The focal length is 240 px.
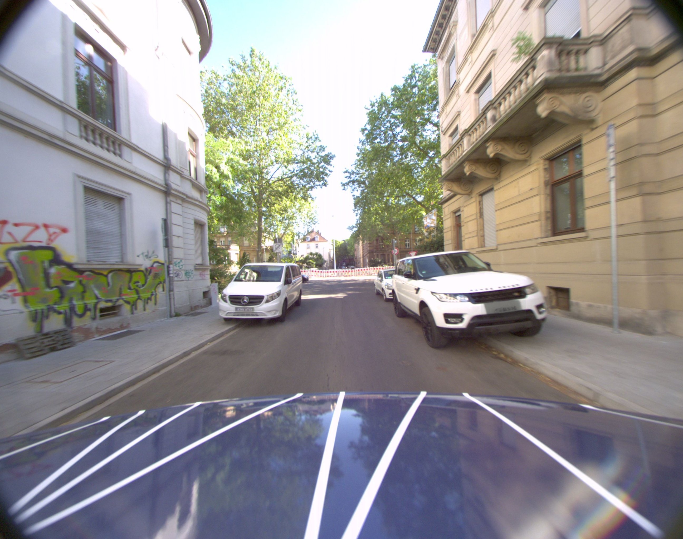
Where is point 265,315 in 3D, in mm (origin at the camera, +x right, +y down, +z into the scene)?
(-2180, 1221, 6745)

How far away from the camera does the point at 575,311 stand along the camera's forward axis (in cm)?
520

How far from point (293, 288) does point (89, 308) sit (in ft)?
17.5

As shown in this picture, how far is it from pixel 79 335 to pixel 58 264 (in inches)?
63.0

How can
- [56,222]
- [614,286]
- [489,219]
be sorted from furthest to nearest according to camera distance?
[489,219] > [56,222] > [614,286]

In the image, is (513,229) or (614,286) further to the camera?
(513,229)

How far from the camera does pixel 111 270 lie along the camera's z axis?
6054 millimetres

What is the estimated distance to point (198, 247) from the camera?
10.4 metres

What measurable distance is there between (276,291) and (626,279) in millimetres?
7749

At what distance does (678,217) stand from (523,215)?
302 cm

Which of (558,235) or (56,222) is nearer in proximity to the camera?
(56,222)

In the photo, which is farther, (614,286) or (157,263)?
(157,263)

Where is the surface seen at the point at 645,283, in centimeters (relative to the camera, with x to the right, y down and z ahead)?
(517, 20, 409)

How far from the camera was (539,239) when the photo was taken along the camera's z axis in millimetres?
6319

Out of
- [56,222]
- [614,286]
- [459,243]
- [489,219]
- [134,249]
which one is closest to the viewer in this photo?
[614,286]

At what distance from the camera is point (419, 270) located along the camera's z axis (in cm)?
572

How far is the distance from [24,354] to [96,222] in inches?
127

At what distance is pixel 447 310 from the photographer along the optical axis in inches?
162

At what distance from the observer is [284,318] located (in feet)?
28.3

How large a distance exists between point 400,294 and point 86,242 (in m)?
7.75

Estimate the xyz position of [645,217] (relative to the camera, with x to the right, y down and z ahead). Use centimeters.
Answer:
(519, -94, 411)

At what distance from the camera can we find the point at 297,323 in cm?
771

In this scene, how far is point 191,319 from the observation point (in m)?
8.34
